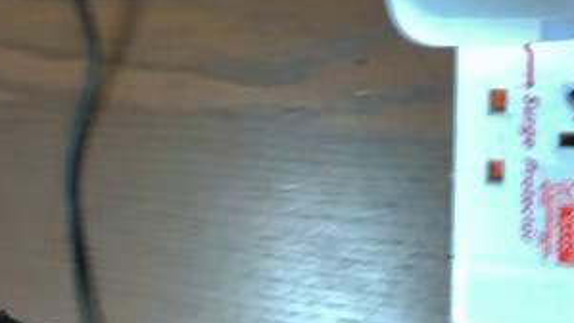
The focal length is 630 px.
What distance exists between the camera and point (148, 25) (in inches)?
10.18

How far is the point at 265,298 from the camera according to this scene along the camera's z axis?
0.27m

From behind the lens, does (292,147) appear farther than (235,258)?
No

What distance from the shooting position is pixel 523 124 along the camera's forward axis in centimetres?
18.8

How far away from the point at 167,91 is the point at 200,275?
0.08 meters

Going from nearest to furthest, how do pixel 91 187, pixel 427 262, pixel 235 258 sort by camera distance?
pixel 427 262 → pixel 235 258 → pixel 91 187

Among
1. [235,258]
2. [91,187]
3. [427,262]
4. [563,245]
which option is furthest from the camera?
[91,187]

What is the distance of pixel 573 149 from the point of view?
18.4 centimetres

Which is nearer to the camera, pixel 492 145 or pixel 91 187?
pixel 492 145

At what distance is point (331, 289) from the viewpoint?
257 millimetres

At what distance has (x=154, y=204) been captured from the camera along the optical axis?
280 mm

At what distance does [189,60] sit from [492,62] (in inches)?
4.89

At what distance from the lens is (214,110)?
257 millimetres

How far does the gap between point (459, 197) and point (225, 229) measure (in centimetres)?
10.7

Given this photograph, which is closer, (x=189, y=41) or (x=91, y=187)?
(x=189, y=41)

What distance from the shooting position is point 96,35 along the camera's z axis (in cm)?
26.9

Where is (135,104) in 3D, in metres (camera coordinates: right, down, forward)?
(-0.065, -0.025, 0.271)

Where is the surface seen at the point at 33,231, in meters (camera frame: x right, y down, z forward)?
(-0.123, 0.034, 0.311)

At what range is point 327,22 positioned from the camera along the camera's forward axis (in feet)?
0.75

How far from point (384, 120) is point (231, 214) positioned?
0.08 meters

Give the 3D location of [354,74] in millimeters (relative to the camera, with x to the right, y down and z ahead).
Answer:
(25, -33, 231)

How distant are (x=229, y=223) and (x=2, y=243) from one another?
13.0 centimetres

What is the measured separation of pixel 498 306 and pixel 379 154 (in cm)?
6.8
